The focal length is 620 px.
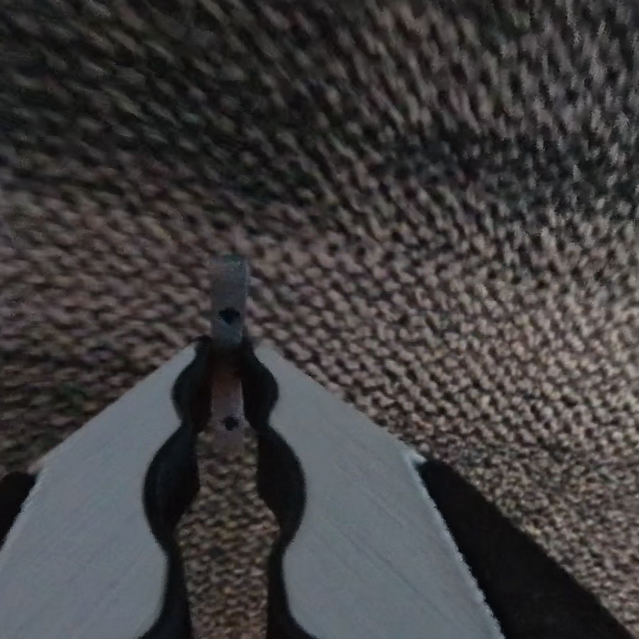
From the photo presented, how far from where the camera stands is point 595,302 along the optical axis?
269mm

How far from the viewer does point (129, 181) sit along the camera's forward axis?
0.212m

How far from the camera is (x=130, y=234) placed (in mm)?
219

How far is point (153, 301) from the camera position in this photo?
0.754 feet

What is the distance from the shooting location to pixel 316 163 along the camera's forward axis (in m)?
0.223

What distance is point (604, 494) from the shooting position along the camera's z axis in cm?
31.6

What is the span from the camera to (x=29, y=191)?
20.6cm

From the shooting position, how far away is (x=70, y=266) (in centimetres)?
21.8

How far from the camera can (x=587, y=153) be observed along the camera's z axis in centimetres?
24.2
